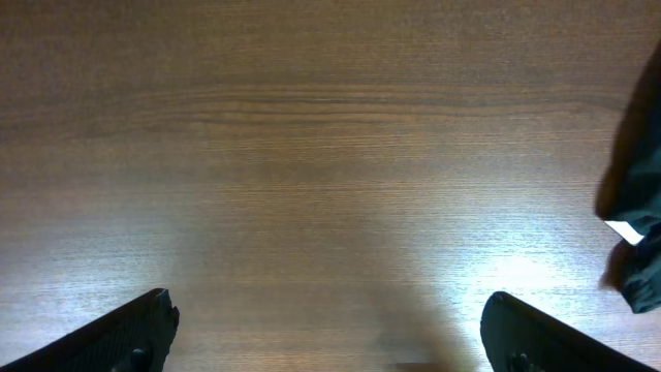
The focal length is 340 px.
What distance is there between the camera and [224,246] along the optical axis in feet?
1.20

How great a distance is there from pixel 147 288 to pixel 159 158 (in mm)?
152

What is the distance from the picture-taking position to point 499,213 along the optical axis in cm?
34.8

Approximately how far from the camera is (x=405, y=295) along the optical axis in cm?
37.1

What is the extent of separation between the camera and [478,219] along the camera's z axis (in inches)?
13.79

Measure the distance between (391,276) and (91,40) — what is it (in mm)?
390

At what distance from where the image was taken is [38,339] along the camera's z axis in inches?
15.64

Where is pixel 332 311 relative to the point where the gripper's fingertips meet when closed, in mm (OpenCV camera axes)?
(5, 108, 283)

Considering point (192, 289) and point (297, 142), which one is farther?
point (192, 289)

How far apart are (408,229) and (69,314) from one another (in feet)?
1.32

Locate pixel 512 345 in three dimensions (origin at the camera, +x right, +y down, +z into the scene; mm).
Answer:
(45, 39, 81)

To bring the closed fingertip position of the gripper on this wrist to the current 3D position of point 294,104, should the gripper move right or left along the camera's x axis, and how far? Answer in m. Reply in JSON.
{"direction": "left", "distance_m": 0.032}

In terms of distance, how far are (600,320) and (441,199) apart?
0.23 m

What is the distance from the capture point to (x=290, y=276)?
371mm

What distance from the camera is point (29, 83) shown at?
33.7 centimetres

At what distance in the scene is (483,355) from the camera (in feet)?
1.26

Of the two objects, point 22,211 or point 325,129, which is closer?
point 325,129

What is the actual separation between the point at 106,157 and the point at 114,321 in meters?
0.34

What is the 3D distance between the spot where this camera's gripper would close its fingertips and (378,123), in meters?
0.26

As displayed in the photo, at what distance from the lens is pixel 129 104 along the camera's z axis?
0.34 meters

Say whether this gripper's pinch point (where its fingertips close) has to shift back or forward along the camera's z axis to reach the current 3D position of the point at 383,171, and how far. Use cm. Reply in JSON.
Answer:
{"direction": "forward", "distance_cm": 24.8}

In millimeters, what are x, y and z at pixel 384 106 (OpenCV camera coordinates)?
(56, -77, 330)

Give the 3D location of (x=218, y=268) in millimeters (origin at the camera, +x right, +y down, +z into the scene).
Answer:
(-121, 92, 371)

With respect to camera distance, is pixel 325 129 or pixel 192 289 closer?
pixel 325 129

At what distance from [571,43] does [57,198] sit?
1.794 feet
